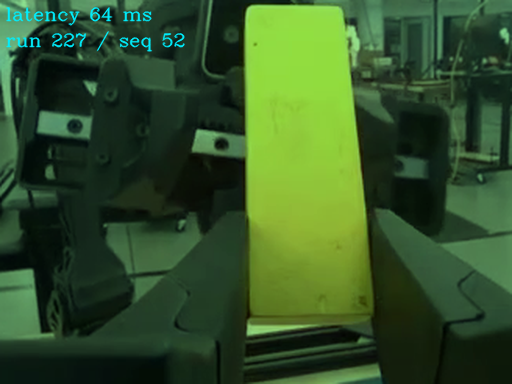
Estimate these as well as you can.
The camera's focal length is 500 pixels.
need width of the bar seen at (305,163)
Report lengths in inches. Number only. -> 1.0
